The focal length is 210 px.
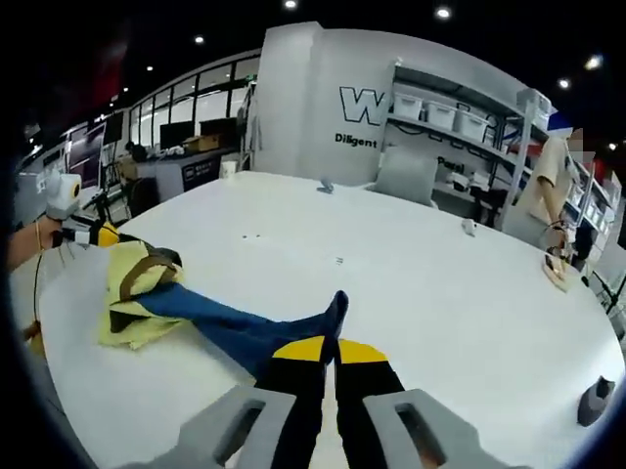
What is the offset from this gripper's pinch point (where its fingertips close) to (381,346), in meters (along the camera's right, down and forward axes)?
(0.071, 0.090, 0.137)

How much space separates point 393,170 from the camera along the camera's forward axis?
1552mm

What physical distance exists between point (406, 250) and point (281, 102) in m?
2.506

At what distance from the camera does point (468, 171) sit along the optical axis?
1966 millimetres

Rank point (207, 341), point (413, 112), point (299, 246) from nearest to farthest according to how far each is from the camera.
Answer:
1. point (207, 341)
2. point (299, 246)
3. point (413, 112)

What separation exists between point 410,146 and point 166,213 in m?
2.468

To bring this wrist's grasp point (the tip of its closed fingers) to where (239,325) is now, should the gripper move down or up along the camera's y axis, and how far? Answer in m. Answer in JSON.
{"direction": "down", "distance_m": 0.046}

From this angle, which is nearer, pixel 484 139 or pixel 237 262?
pixel 237 262

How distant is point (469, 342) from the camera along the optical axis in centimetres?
26.4

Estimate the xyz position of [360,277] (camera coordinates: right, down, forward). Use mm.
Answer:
(70, 62, 397)

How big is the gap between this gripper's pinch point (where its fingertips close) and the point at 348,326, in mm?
178

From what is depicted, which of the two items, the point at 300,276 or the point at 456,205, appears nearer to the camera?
the point at 300,276

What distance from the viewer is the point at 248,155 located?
93.38 inches

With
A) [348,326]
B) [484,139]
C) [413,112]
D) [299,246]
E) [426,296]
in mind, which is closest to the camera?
[348,326]

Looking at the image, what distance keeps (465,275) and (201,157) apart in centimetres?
248.2

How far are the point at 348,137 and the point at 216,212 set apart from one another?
87.82 inches

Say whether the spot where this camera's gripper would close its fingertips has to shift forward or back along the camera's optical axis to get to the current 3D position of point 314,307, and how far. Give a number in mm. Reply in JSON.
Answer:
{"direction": "forward", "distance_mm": 191}

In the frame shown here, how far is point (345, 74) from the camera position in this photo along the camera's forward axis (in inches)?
74.99

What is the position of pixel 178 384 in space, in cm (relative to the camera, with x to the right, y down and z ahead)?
(-18.0, 17.2, 16.3)

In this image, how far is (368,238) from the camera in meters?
0.534

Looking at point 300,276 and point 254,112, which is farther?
point 254,112

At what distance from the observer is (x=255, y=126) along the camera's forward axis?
2.193m

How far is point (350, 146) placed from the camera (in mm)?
2360

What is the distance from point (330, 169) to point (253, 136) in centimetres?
109.0

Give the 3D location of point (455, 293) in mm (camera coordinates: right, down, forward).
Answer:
(282, 105, 375)

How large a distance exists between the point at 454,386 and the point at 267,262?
0.395 meters

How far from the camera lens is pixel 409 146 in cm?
212.6
